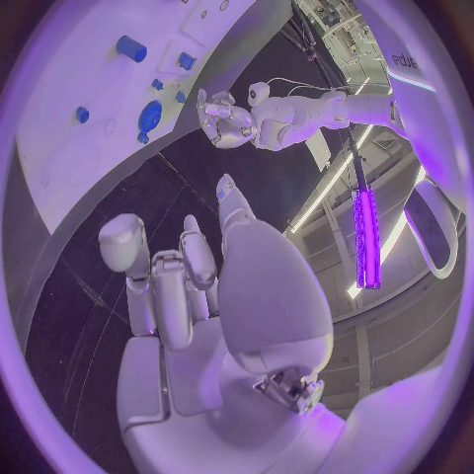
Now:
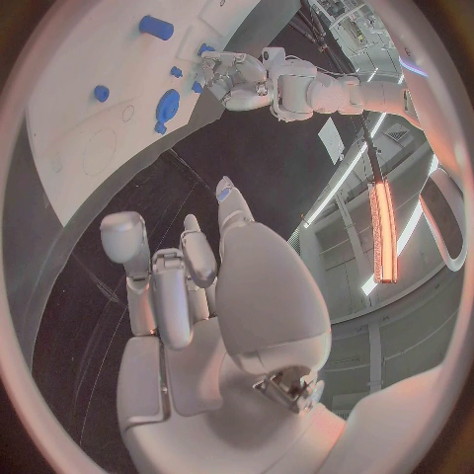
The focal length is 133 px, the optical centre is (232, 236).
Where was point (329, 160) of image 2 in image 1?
[316, 167]
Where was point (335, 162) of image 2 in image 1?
[321, 169]
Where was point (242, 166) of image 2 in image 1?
[229, 171]
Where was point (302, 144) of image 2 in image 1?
[289, 151]
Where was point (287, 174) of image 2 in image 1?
[274, 180]
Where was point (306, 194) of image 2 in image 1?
[292, 200]
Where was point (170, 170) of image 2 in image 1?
[157, 174]
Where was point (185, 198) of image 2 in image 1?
[171, 203]
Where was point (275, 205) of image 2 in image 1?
[261, 211]
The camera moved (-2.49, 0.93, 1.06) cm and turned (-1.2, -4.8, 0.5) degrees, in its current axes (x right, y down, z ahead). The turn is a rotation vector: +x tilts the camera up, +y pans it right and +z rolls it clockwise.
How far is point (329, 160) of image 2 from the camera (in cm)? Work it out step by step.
In image 1: (316, 167)
Lens distortion: too large to triangulate
Depth by eye ≈ 100.3 cm
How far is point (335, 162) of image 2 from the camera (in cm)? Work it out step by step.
In image 1: (321, 169)
Lens distortion: too large to triangulate
Depth by eye ≈ 100.0 cm
